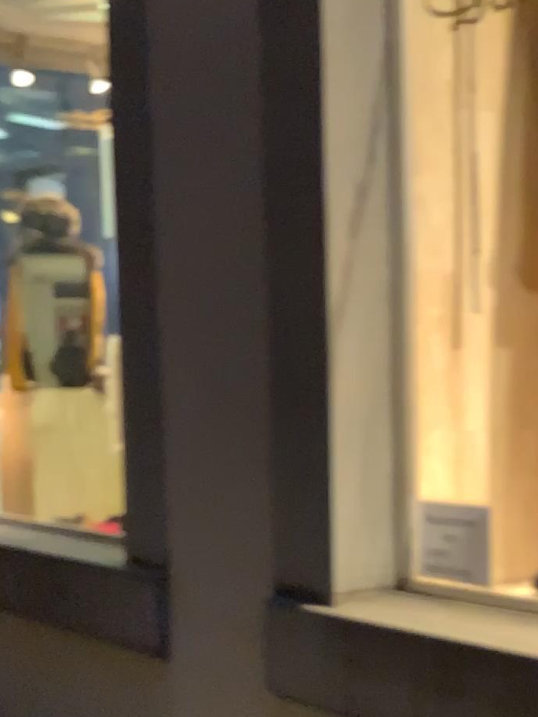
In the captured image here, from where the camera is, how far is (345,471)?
7.14ft

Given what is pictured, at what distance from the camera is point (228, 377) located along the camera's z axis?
2442 mm

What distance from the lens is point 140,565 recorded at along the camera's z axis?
275 cm

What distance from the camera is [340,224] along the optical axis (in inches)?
84.7

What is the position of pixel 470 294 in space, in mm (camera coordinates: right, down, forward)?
(386, -122, 2430)

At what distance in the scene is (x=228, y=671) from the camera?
246 centimetres

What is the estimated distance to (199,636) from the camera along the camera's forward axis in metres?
2.54

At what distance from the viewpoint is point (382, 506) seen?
223 cm

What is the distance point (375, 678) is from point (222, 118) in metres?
1.09

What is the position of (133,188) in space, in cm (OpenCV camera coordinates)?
(-28, -35, 276)

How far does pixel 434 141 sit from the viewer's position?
2309 mm

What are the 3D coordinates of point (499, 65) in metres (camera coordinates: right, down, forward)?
(0.44, -0.56, 2.47)

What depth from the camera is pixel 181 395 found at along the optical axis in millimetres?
2550
